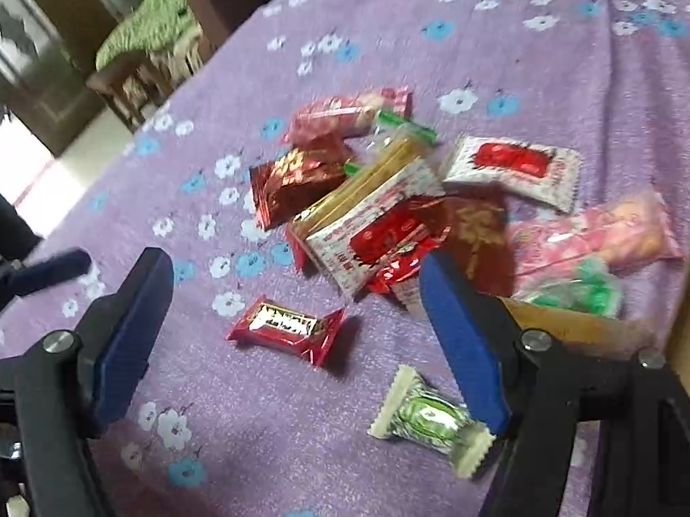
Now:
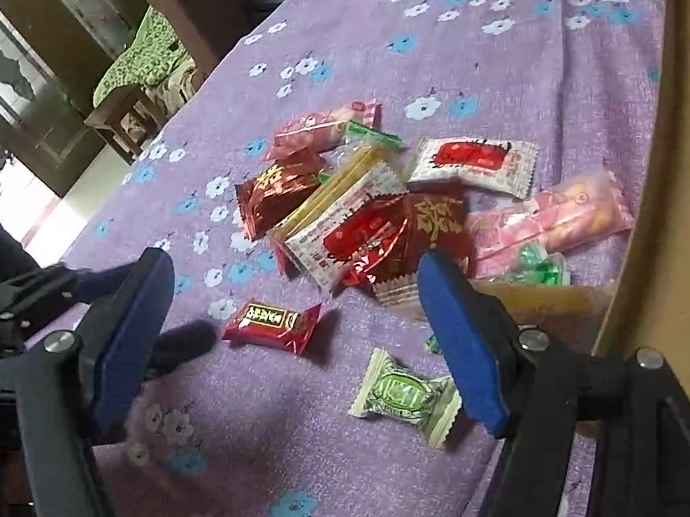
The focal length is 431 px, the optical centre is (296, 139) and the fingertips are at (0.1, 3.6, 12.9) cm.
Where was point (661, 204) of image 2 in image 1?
out of view
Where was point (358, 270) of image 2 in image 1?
[388, 276]
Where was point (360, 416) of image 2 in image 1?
[380, 438]
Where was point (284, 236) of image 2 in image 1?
[306, 231]
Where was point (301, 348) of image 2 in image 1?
[319, 358]
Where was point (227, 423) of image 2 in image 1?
[229, 430]
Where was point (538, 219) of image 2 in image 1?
[586, 238]
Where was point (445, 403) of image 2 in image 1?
[477, 432]
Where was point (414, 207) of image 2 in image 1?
[456, 214]
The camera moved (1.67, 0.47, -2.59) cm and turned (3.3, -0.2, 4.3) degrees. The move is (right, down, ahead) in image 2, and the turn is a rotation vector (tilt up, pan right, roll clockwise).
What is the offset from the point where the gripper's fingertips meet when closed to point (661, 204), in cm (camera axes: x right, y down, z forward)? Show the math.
Match in image 1: out of view, so can't triangulate
Depth by eye ≈ 14.7 cm
Right of the camera ≈ 17.3 cm
Down from the camera ≈ 3.1 cm
From the fingertips = (right, down, depth) - fingertips = (17.3, 3.1, 14.7) - (0.1, 3.6, 12.9) = (17.2, -0.5, 1.8) cm
Between the fingers? no
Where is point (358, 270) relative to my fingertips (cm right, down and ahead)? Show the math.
Match in image 1: (388, 276)
Lens distortion: small
With the camera's turn undone = (388, 276) rotated by (-3.3, 0.2, -4.3) degrees = (403, 296)
Parallax in x = 403 - 358 = 45 px
Pixels from centre = 403 - 296 = 107 px
Depth = (focal length × move right - pixels from centre × move ahead) / parallax = (431 × 1.67 - 107 × (-2.59)) / 45 = (719.77 - (-277.13)) / 45 = 996.9 / 45 = 22.2 cm
Right of the camera ≈ 3.4 cm
Down from the camera ≈ 7.0 cm
From the fingertips = (right, down, depth) - fingertips = (3.4, 7.0, 22.2) - (0.1, 3.6, 12.9) = (3.3, 3.4, 9.3) cm
Between the fingers? no
